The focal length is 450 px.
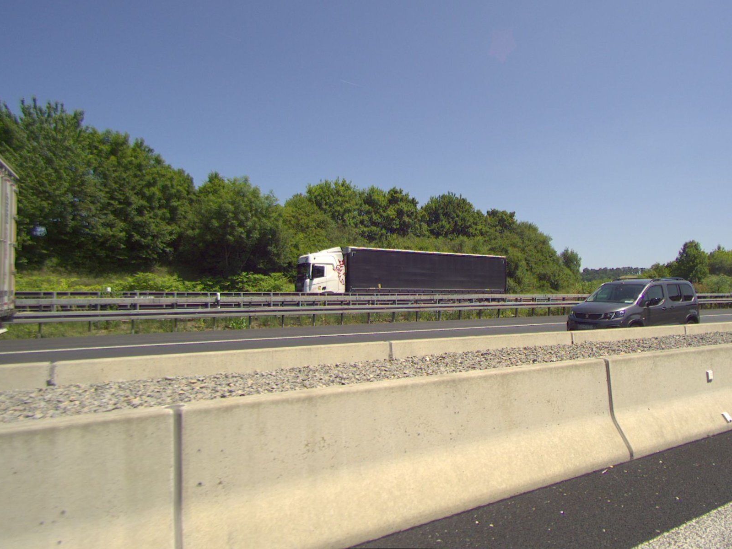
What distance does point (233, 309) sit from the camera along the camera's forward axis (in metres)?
17.6

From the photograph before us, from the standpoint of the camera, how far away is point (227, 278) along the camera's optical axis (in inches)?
1477

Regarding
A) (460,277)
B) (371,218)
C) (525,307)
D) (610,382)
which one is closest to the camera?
(610,382)

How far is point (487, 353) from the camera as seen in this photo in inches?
227

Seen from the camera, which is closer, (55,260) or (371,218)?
(55,260)

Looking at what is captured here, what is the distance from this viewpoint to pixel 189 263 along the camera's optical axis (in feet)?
130

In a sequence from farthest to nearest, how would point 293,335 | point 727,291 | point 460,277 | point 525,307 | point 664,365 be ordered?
point 727,291 → point 460,277 → point 525,307 → point 293,335 → point 664,365

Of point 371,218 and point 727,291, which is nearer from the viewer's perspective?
point 727,291

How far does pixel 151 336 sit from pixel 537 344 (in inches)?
446

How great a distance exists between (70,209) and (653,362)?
33.2 feet

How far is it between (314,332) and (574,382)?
11477 millimetres

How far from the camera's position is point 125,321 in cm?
1623

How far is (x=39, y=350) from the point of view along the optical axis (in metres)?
10.8

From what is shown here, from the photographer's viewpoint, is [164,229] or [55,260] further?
[164,229]

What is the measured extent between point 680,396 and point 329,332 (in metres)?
10.9

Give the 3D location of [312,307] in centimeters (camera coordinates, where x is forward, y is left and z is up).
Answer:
(1899, 220, -133)

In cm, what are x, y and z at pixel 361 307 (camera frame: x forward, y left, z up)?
(2004, 16, -142)

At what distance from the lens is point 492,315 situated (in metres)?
22.0

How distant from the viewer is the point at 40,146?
3513cm

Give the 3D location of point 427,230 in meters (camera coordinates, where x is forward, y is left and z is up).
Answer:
(56.12, -7.75, 5.24)

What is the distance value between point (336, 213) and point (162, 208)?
17560 mm

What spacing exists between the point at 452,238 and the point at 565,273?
18362 mm

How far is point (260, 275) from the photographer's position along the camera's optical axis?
4052 centimetres
